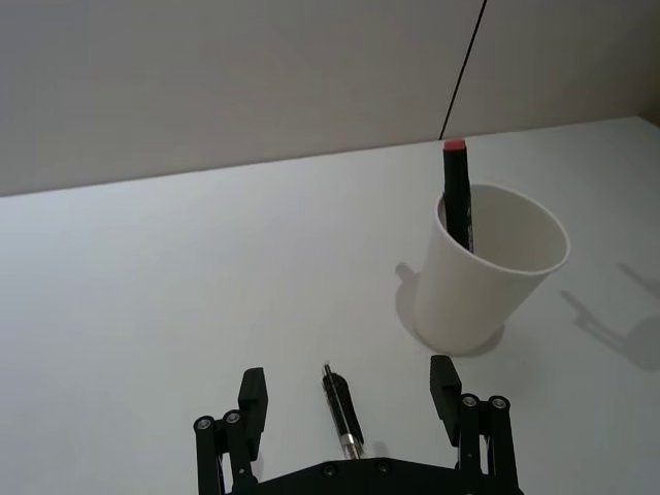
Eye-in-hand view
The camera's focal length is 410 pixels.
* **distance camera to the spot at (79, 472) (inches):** 9
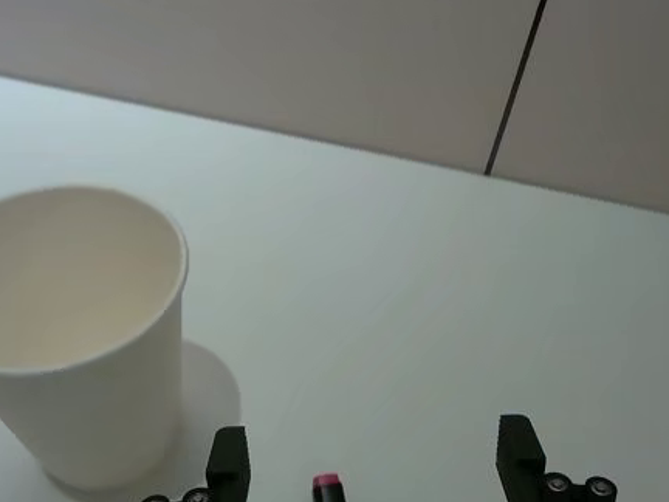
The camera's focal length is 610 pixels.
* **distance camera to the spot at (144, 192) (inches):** 16
